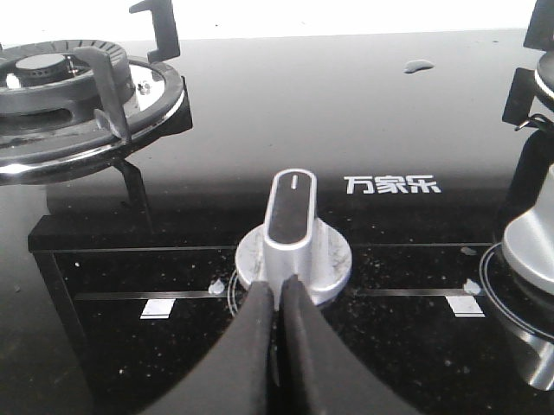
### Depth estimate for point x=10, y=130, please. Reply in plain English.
Measured from the camera, point x=10, y=130 is 260 millimetres away.

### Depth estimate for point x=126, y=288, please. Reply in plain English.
Measured from the camera, point x=126, y=288 is 168 millimetres away.

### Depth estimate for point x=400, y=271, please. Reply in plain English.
Measured from the camera, point x=400, y=271 is 168 millimetres away.

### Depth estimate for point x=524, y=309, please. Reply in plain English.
Measured from the camera, point x=524, y=309 is 149 millimetres away.

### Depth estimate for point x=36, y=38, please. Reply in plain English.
Measured from the camera, point x=36, y=38 is 484 millimetres away.

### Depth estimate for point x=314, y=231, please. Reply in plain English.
Measured from the camera, point x=314, y=231 is 135 millimetres away.

